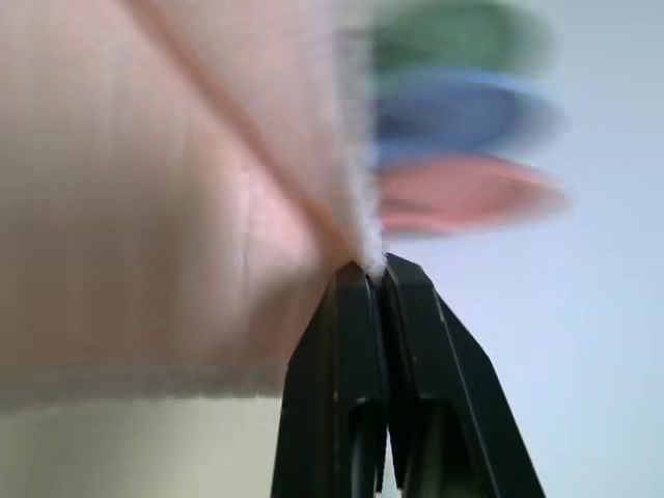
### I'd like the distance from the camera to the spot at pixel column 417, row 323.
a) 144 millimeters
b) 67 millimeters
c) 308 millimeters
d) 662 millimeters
b) 67 millimeters

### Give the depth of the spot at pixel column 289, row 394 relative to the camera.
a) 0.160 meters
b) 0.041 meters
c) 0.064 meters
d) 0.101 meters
c) 0.064 meters

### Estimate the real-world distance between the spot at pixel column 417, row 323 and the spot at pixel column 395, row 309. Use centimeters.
1.0 centimeters

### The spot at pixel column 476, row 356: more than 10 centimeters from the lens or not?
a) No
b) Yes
a) No

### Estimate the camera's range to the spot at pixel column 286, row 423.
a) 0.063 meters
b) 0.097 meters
a) 0.063 meters

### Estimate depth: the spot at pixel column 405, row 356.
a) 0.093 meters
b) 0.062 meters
b) 0.062 meters

